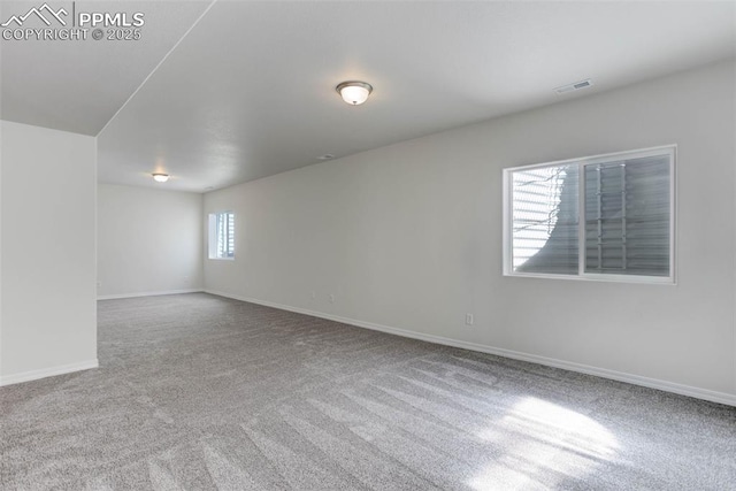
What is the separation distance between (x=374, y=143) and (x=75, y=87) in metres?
3.27

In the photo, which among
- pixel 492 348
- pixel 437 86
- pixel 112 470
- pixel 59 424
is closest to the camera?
pixel 112 470

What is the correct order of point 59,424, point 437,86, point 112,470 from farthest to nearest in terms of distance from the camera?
1. point 437,86
2. point 59,424
3. point 112,470

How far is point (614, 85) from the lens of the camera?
3.27m

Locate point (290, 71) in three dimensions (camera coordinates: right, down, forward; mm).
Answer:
(-609, -1362, 2959)

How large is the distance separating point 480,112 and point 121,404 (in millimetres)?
4136

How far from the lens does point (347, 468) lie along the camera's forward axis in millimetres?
2055

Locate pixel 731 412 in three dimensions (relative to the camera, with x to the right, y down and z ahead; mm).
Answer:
(2620, 1200, 2715)

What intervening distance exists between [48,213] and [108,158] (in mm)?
2702

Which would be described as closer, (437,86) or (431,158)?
(437,86)

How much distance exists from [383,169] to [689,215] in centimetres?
341

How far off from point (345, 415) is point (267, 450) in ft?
2.06

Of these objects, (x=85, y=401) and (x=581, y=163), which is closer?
(x=85, y=401)

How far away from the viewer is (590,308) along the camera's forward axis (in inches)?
138

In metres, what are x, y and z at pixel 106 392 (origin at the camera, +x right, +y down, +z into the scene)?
(-2.14, 1.21, 3.09)

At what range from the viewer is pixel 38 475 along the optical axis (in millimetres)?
1986

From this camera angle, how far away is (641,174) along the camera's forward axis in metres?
3.36

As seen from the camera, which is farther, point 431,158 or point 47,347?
point 431,158

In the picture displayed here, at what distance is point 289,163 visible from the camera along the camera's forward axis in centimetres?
637

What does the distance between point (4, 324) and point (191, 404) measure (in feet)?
6.67

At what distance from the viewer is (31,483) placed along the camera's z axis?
192cm

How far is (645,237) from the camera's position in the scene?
3330 millimetres

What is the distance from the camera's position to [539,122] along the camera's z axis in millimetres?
3836
